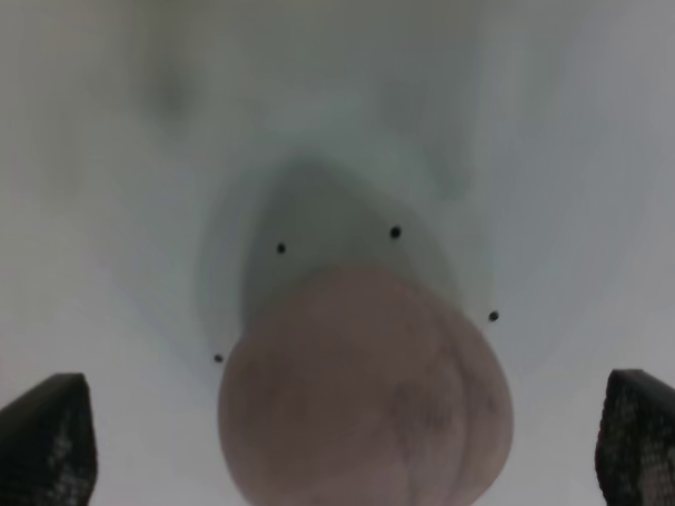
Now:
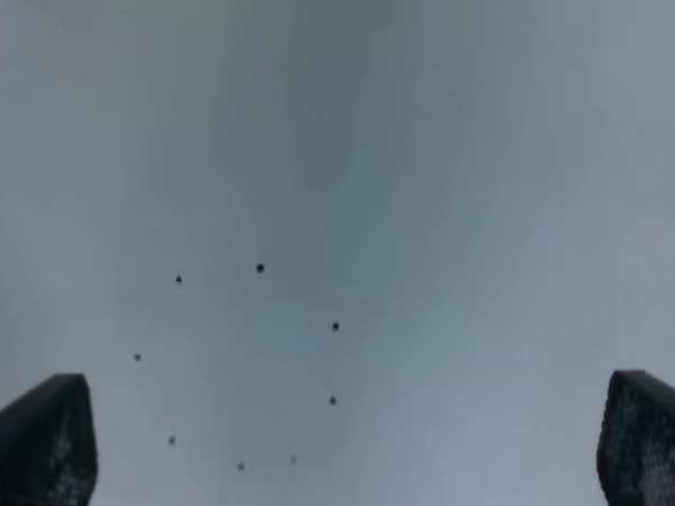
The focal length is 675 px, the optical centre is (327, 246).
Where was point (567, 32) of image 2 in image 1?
out of view
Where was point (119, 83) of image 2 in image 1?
out of view
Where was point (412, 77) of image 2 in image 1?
out of view
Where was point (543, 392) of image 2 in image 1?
out of view
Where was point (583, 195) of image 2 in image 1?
out of view
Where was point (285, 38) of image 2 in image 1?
out of view
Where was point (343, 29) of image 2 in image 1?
out of view
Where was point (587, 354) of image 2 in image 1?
out of view
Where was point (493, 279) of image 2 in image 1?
out of view
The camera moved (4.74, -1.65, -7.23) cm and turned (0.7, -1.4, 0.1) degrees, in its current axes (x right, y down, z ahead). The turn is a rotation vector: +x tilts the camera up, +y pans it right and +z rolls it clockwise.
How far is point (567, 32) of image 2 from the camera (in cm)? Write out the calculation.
Same point in image 1: out of view, so can't triangulate
Depth by eye ~ 20.2 cm
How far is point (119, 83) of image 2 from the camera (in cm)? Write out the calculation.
Same point in image 1: out of view, so can't triangulate
Depth by eye ~ 20.5 cm
